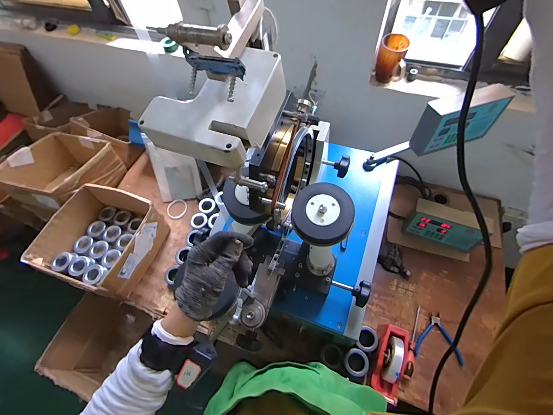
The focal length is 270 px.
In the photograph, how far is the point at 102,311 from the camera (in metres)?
1.065

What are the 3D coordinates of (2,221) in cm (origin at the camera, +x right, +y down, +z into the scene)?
(-161.3, 8.1, 157.3)

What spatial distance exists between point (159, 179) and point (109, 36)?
2.119 ft

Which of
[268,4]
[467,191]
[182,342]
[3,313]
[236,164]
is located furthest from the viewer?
[3,313]

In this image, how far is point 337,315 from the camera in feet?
2.306

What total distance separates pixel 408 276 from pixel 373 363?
31.0 cm

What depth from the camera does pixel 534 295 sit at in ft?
0.494

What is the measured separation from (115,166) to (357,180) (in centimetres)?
100.2

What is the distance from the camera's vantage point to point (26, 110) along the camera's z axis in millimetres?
1361

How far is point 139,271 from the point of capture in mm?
965

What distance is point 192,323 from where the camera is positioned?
355 millimetres

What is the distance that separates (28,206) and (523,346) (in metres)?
1.512

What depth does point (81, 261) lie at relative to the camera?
0.938 m

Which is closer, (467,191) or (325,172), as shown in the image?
(467,191)

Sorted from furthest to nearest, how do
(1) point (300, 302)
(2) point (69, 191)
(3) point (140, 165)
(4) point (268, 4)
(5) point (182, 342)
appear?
(3) point (140, 165) > (2) point (69, 191) > (4) point (268, 4) > (1) point (300, 302) > (5) point (182, 342)

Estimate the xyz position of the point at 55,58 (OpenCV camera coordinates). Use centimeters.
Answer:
(-109.0, -73.5, 132.1)

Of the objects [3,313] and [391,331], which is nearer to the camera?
[391,331]

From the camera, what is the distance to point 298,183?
73.3 centimetres

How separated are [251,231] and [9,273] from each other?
1936 mm

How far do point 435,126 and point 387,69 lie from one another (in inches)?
9.65

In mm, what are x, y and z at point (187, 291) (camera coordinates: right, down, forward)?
(-114, 108, 344)

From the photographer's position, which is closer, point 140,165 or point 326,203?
point 326,203

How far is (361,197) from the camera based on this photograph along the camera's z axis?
82.0 cm
